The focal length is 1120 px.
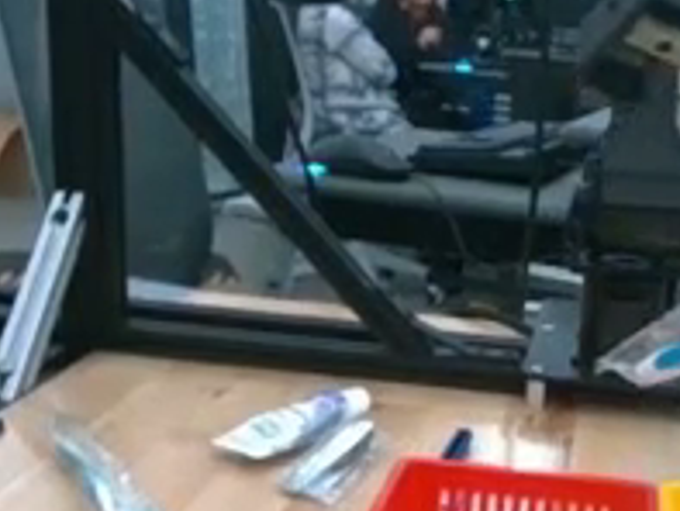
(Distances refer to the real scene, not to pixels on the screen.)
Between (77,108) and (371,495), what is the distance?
0.339m

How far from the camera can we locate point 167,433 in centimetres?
66.8

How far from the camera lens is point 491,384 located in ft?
2.485

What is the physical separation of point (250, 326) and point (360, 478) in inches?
9.53

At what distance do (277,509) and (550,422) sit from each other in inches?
8.35

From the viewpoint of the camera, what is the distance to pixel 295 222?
0.768 m

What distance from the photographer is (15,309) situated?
2.453 feet

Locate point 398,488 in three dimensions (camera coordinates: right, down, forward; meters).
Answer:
(0.024, 0.096, 0.464)

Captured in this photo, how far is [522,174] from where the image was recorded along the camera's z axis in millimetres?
1231

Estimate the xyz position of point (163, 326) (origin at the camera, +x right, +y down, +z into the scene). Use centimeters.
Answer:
(-11.8, 5.2, 82.7)

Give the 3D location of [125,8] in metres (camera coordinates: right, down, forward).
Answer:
(-0.126, -0.149, 0.762)

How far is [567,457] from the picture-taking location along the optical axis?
64.4 centimetres

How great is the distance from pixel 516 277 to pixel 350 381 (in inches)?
14.22

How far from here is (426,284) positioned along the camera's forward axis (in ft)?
3.709

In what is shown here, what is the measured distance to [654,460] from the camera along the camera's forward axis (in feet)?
2.102

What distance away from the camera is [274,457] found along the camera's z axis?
0.635m
